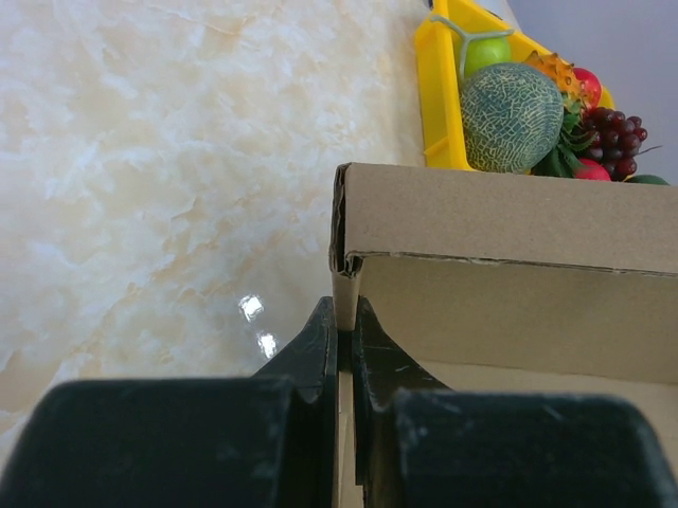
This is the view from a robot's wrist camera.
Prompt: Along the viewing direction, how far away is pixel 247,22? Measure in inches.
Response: 15.1

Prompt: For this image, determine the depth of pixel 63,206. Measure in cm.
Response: 26.5

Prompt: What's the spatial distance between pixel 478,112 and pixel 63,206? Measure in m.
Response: 0.361

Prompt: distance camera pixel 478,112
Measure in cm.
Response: 40.5

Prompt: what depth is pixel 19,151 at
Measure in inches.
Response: 10.2

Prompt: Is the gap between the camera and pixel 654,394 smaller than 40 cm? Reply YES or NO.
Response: YES

